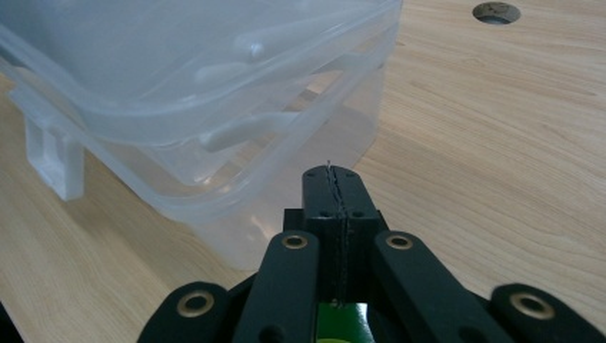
point 360,296 distance to camera:
85 millimeters
point 60,189 distance to camera:
201 millimeters
distance point 360,296 to point 423,116:
233 millimeters
nearer of point 466,23 and point 342,275:
Point 342,275
